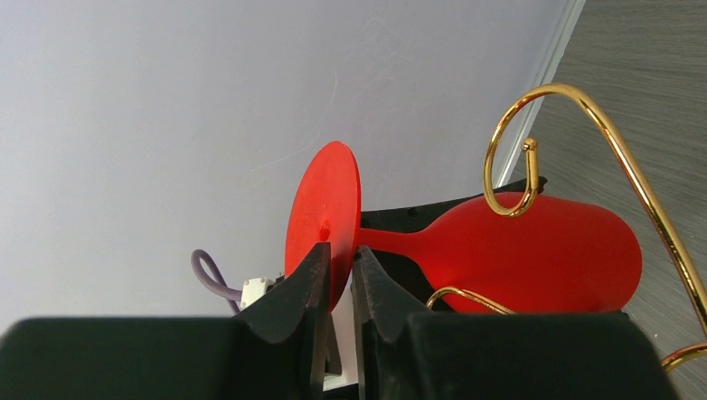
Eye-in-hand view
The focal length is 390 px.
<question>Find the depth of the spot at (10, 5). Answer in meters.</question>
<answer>Approximately 0.453 m.</answer>
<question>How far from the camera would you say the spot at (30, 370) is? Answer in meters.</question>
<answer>I'd estimate 0.030 m.</answer>
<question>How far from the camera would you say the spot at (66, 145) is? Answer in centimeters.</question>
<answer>Maybe 53.1 cm.</answer>
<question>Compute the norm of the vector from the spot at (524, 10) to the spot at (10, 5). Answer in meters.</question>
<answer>About 0.697 m, straight-line.</answer>
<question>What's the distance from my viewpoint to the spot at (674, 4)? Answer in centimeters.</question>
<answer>Roughly 43.0 cm from the viewpoint.</answer>
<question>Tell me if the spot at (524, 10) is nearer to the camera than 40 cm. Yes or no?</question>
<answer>no</answer>
